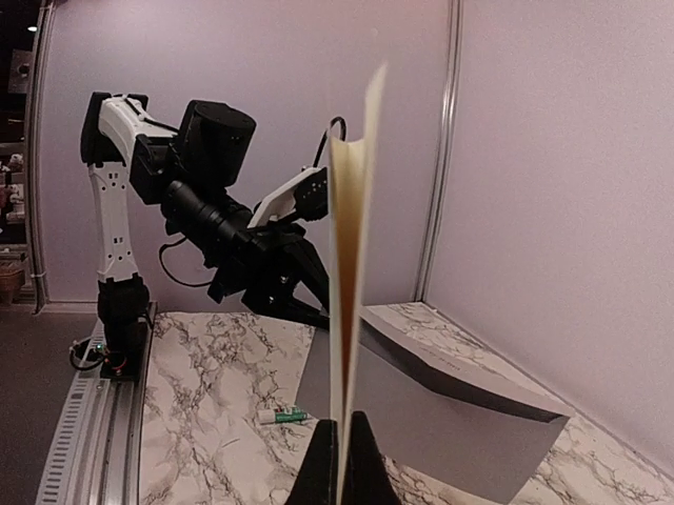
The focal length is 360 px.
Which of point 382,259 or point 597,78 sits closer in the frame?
point 597,78

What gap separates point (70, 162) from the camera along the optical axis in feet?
2.102

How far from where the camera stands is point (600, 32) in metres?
0.484

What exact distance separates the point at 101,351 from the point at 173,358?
0.136 meters

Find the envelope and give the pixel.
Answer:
(432, 404)

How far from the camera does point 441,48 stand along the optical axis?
897 mm

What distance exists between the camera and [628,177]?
0.482 m

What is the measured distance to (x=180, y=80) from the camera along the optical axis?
2.256 ft

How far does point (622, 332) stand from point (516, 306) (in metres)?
0.268

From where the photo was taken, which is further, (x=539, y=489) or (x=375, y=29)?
(x=375, y=29)

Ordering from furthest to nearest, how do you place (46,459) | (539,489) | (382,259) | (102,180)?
(382,259) → (102,180) → (539,489) → (46,459)

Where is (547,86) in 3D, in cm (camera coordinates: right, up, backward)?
(47.6, 35.5, -63.5)

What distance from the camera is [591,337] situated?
545mm

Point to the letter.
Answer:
(350, 274)

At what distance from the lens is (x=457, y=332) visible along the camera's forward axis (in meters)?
0.832

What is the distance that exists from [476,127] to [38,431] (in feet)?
3.593

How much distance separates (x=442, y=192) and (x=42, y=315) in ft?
3.525

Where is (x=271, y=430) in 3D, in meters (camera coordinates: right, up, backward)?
(-0.079, -0.252, -0.459)

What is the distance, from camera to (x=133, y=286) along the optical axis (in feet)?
1.766
